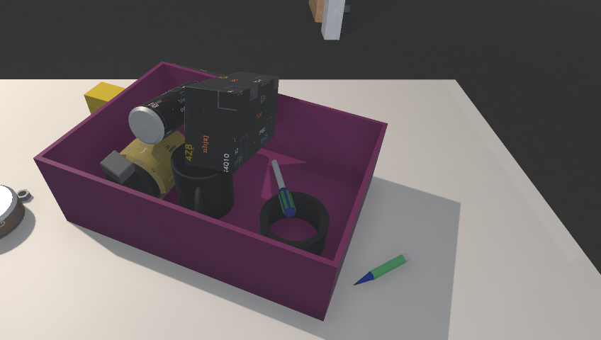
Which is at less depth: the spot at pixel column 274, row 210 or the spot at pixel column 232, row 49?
That would be the spot at pixel column 274, row 210.
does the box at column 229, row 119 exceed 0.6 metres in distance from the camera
No.
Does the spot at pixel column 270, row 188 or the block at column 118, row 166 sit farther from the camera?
The spot at pixel column 270, row 188 is deeper.
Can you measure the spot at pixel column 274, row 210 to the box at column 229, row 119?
Around 0.171 metres.
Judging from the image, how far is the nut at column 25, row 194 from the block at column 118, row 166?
Roughly 0.194 metres in a straight line.
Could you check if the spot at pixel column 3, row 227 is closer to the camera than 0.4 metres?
No.
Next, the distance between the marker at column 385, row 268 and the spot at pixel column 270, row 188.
It comes to 0.213 metres.
